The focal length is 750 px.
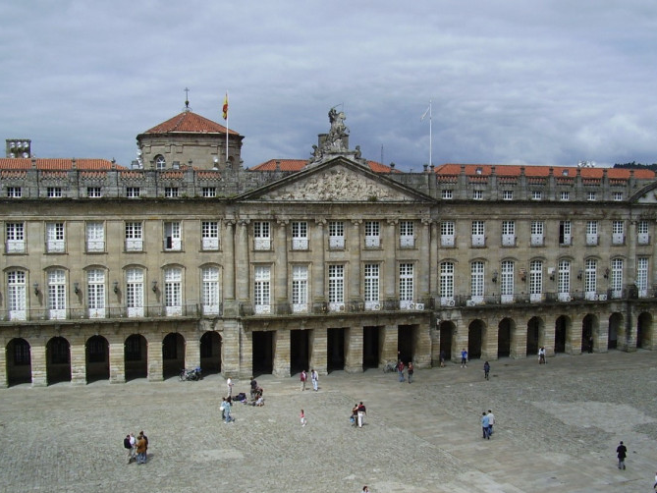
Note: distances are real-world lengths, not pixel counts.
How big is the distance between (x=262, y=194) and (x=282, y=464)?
65.6ft

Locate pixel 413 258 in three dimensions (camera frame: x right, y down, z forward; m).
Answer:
(5.81, 0.83, 51.17)

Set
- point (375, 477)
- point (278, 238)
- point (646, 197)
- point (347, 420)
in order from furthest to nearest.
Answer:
point (646, 197)
point (278, 238)
point (347, 420)
point (375, 477)

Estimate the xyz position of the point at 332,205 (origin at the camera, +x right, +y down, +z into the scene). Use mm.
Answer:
(256, -2655, 48945)

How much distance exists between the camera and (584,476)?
103 ft

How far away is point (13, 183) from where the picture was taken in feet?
146

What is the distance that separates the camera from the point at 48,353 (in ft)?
156

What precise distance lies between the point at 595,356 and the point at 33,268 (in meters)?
39.5

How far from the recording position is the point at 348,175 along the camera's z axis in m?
49.2

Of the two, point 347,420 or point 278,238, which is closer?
point 347,420

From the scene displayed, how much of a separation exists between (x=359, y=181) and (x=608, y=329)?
78.3 feet

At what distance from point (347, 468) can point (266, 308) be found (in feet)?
59.1

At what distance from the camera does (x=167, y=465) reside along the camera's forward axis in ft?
105

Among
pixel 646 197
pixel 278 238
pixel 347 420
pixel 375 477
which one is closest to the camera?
pixel 375 477

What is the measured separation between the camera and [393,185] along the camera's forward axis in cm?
5006

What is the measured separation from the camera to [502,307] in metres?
53.2

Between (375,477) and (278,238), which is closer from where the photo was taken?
(375,477)

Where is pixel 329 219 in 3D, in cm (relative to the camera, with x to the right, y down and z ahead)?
(6, -177, 4920)

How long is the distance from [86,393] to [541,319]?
3178 centimetres

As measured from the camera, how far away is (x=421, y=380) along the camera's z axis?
157 ft

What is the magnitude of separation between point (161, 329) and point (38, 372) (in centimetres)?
756

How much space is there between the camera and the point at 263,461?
108 ft

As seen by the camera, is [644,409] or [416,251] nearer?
[644,409]
